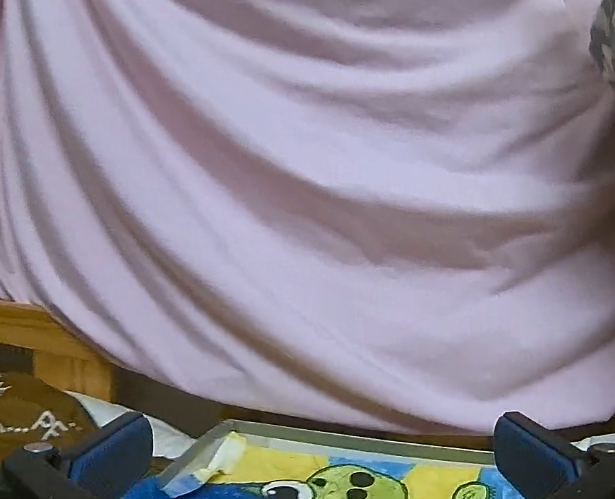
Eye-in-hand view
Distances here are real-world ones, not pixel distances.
Prompt: What is the Euclidean distance between point column 470, row 373 and point column 127, row 200? Use a full sentence.
Response: The distance from point column 470, row 373 to point column 127, row 200 is 41.8 centimetres.

Prompt: How far does point column 350, row 65 lie from the point of view of this shot? Use a full sentence.
Response: Looking through the camera, point column 350, row 65 is about 61.5 centimetres away.

Prompt: Is point column 445, row 92 nearer the camera than point column 386, row 453 is? (Y/N)
Response: N.

Prompt: What depth would a depth sensor at the camera report for point column 127, row 200? Use a full sentence.
Response: The distance between the lens and point column 127, row 200 is 56.9 centimetres.

Prompt: What's the range from the camera to point column 496, row 381? Use a full sentence.
Response: The distance from the camera to point column 496, row 381 comes out to 51.7 centimetres.

Prompt: I'd like the distance from the camera to point column 470, row 373. Use a full sentence.
Response: The camera sees point column 470, row 373 at a depth of 52.3 centimetres.

